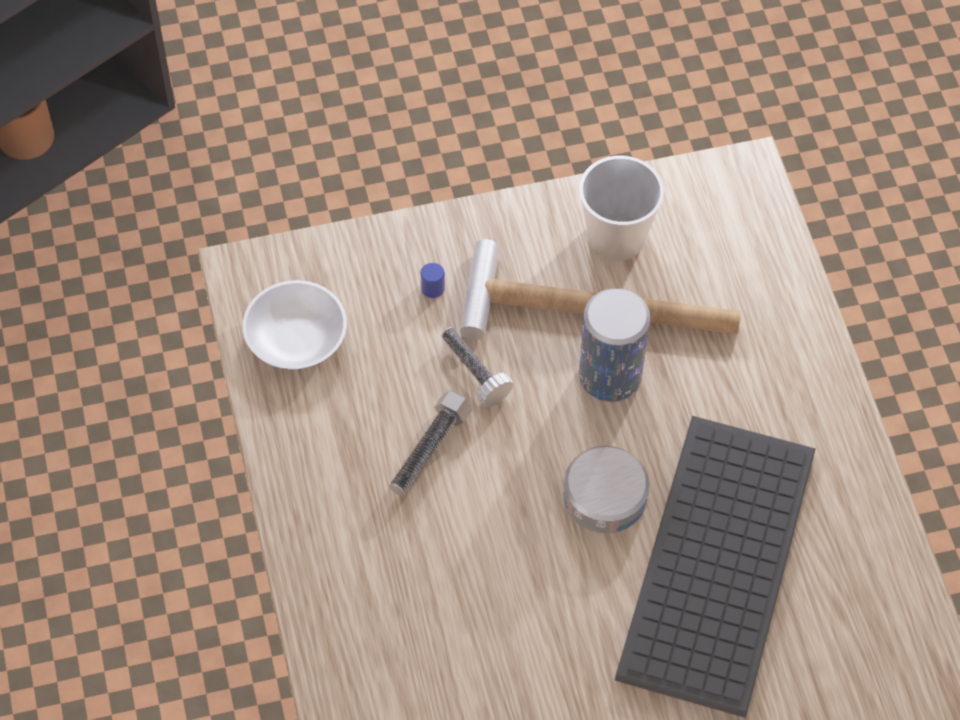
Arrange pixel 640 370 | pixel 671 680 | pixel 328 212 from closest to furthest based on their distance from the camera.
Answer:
pixel 671 680
pixel 640 370
pixel 328 212

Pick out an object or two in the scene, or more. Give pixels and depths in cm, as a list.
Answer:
- hammer [566, 300]: 230.5 cm
- cylinder [432, 280]: 230.5 cm

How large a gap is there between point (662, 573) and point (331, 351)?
414mm

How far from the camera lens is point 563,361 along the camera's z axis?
2.29 meters

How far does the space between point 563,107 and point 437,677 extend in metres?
1.67

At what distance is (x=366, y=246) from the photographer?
236.6 centimetres

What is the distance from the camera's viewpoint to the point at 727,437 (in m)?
2.23

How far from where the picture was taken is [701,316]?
7.530 feet

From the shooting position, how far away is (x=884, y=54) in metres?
3.67

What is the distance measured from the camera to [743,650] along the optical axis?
2.11 meters

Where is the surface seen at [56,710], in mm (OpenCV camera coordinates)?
(-591, 489, 3058)

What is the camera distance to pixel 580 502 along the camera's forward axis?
7.118 feet

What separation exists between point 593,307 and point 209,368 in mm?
1276

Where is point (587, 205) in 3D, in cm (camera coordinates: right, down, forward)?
(11.2, -16.1, 228.9)

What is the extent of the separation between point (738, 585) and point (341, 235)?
0.58m

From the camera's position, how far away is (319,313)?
2.31 metres

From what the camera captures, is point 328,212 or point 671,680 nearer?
point 671,680
